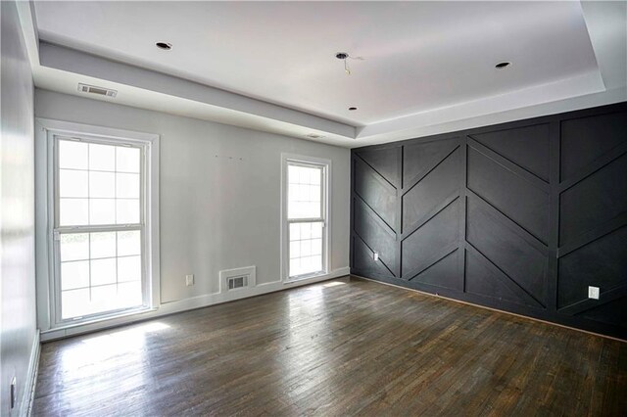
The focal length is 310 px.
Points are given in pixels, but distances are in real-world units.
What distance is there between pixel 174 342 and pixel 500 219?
413 cm

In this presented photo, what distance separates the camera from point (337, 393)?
2273 mm

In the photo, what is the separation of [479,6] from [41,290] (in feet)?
14.4

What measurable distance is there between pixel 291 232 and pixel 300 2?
3660 mm

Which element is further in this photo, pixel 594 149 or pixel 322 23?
pixel 594 149

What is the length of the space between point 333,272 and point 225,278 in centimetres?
216

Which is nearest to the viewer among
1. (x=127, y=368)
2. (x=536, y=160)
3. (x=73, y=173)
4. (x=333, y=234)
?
(x=127, y=368)

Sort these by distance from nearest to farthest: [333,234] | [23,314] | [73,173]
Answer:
1. [23,314]
2. [73,173]
3. [333,234]

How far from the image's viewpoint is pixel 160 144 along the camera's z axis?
12.3 feet

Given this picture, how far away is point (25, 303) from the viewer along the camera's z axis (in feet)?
7.20

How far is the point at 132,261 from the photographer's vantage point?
3615 mm

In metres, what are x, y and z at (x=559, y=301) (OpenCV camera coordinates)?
(2.86, 1.09, 3.62)

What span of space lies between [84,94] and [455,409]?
4.22m

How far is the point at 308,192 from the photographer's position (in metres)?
5.45

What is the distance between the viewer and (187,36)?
7.89ft

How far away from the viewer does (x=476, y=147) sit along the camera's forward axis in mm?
4332

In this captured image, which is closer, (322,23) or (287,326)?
(322,23)

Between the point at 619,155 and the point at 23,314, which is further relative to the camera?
the point at 619,155

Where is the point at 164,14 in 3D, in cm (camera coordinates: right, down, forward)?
(-102, -132, 212)

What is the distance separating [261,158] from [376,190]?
85.3 inches

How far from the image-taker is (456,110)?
13.3 feet

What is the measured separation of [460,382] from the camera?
2.42 metres

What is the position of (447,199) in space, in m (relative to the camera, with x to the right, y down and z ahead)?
(2.00, -0.14, 4.64)
